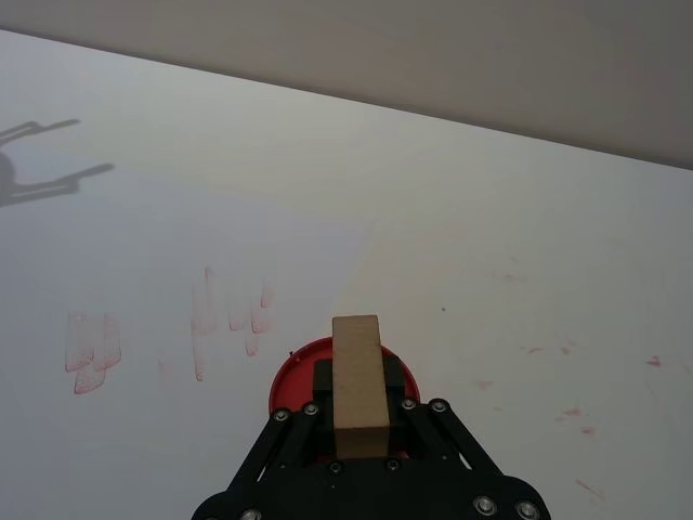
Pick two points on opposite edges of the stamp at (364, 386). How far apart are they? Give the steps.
Real span ≈ 1.8 cm
Edge pixels: (333, 388), (386, 386)
Span in pixels = sqrt((386 - 333)^2 + (388 - 386)^2) = 53 px
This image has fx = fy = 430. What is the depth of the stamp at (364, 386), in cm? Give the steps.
Distance from the camera = focal length * real span / span in pixels = 430 * 1.8 / 53 = 14.6 cm
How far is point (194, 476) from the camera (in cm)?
16.6
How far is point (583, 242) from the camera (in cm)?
27.6
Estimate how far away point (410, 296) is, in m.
0.24
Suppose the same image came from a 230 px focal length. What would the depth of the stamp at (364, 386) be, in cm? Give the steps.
Distance from the camera = focal length * real span / span in pixels = 230 * 1.8 / 53 = 7.8 cm
